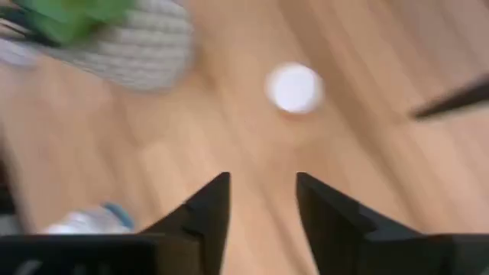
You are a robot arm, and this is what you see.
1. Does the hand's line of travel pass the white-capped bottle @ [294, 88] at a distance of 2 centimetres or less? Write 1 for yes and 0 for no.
0
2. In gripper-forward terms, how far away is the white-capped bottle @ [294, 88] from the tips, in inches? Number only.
5.2
